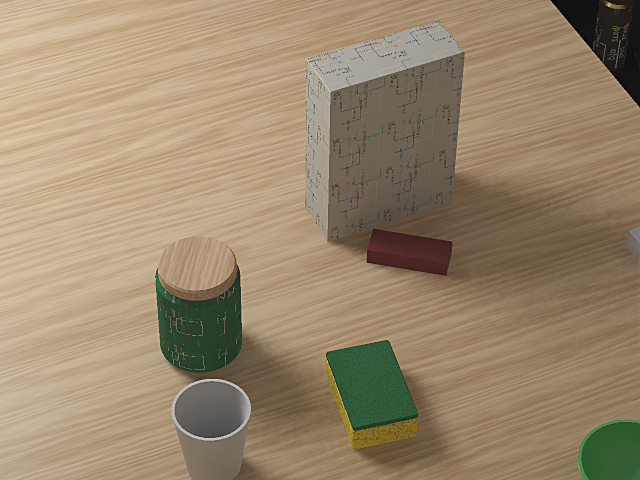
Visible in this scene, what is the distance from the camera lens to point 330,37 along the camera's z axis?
2.364 meters

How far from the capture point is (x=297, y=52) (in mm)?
2343

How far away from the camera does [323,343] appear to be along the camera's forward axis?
2.003 meters

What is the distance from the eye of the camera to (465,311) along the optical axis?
2038 millimetres

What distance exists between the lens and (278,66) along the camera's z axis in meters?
2.324

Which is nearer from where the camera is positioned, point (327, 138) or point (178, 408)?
point (178, 408)

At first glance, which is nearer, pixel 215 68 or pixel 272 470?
pixel 272 470

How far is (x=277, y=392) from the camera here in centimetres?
195.5

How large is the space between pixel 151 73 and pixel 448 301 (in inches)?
20.26

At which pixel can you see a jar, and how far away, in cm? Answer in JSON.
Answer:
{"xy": [199, 304], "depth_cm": 189.3}

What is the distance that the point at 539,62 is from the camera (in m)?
2.335

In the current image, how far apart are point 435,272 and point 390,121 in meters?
0.180

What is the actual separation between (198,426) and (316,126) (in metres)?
0.361

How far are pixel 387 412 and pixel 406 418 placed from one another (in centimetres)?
2.0

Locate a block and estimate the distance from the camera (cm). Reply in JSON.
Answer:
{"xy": [409, 252], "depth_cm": 207.1}

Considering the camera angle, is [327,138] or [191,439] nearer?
[191,439]

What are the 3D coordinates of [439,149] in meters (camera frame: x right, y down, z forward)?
(0.133, -0.101, 2.087)

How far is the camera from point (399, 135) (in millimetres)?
2042

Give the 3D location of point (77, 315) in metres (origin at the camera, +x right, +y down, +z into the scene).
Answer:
(-0.262, 0.082, 2.028)
